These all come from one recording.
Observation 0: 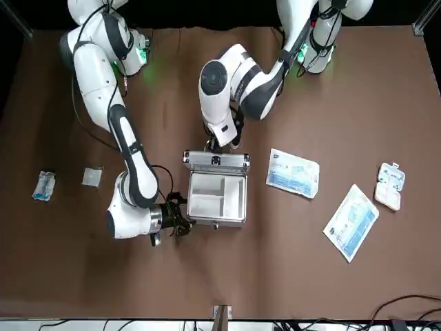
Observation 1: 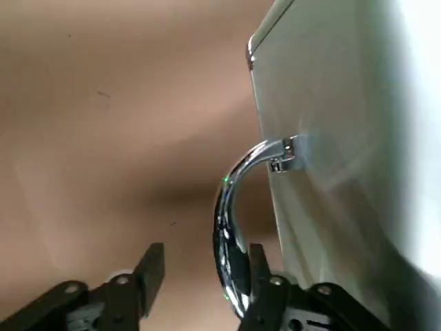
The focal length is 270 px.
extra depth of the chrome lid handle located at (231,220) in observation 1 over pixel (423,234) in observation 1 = 0.072m
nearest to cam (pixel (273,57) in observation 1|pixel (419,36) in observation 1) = Pixel (419,36) in observation 1
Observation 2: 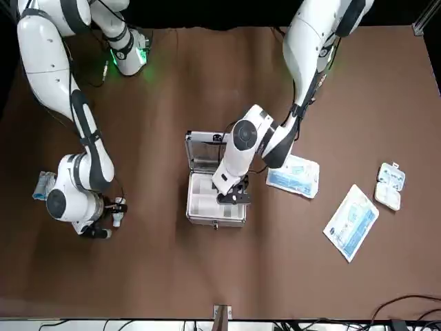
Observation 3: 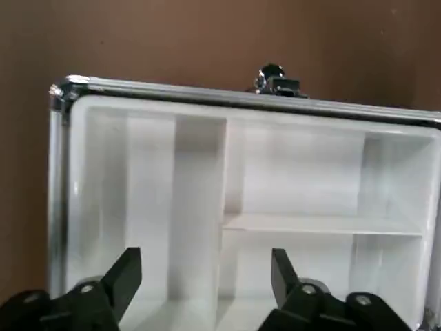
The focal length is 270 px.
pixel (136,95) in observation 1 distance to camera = 0.354m
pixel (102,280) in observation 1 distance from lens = 0.417m
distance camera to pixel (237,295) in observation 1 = 0.141m
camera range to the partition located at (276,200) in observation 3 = 0.192m
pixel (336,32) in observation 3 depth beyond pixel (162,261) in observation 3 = 0.094m
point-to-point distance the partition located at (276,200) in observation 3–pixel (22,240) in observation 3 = 0.239m
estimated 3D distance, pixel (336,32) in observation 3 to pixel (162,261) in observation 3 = 0.277m
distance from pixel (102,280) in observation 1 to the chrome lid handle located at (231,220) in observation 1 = 0.353m
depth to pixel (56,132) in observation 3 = 0.138m
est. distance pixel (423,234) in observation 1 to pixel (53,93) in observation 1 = 0.430m
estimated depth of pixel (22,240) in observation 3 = 0.251m
